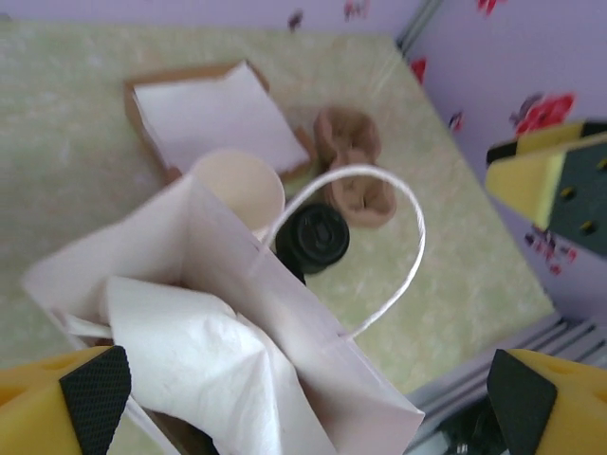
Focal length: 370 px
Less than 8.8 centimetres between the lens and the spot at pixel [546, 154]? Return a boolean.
false
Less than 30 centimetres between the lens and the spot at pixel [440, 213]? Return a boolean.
false
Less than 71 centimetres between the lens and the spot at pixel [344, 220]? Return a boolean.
true
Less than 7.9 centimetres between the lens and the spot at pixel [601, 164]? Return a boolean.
false
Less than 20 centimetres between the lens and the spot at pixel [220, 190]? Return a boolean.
false
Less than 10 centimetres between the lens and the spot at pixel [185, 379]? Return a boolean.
false
